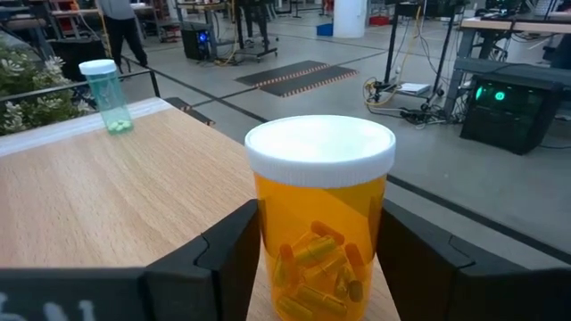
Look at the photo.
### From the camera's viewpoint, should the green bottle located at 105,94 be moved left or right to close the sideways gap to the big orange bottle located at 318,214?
Right.

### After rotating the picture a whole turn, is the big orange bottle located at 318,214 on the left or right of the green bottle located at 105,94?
Right.

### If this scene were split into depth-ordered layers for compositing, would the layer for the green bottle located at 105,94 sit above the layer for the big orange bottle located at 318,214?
No.

